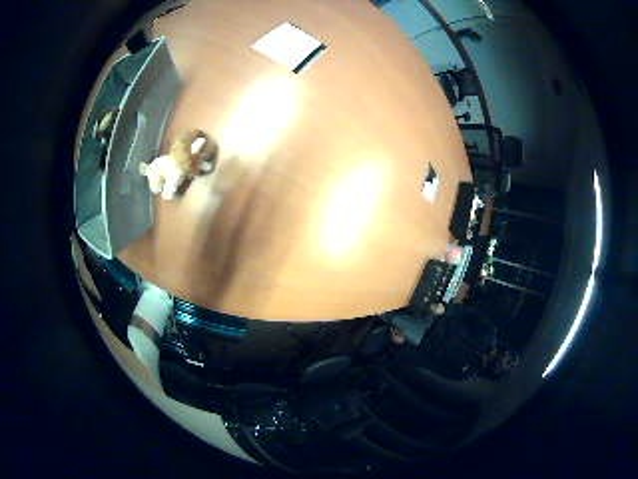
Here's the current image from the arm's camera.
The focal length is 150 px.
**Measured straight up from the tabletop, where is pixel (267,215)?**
around 0.000 m

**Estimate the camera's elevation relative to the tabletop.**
around 0.338 m

